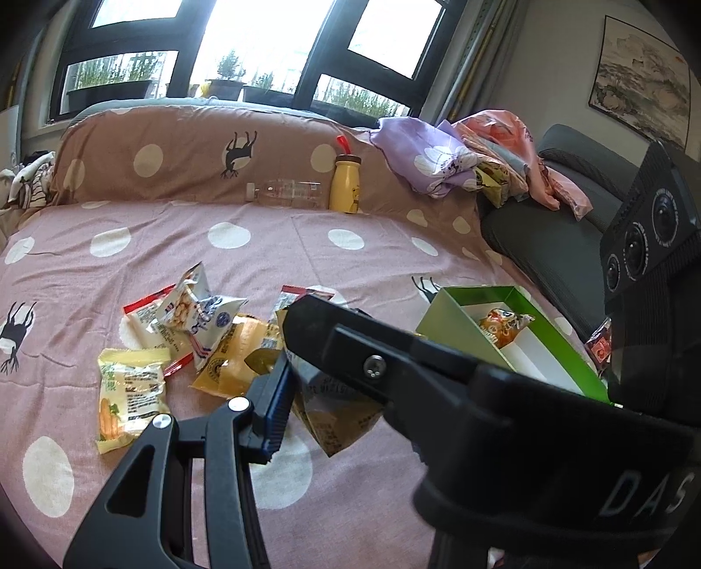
Depth-wise, how much farther is the spot at pixel 200,102 than the white-and-blue packet at 206,307?
24.4 centimeters
Can you tell how far the yellow bottle at 345,186 is from the camera?
58.5 centimeters
which is nearer, the crumpled yellow-and-black snack packet at 338,420 or the bed at 132,263
The crumpled yellow-and-black snack packet
How far from the orange-yellow packet at 232,359 is the crumpled yellow-and-black snack packet at 338,420?
14.3 centimeters
Judging from the image, how far is the yellow bottle at 345,186 from the orange packet at 504,324?
44.3 centimeters
How far from the camera would you say the orange packet at 504,324 is?
32.3 centimeters
Tell me the distance between the camera and the red-edged white packet at 149,324.
20.2 centimeters
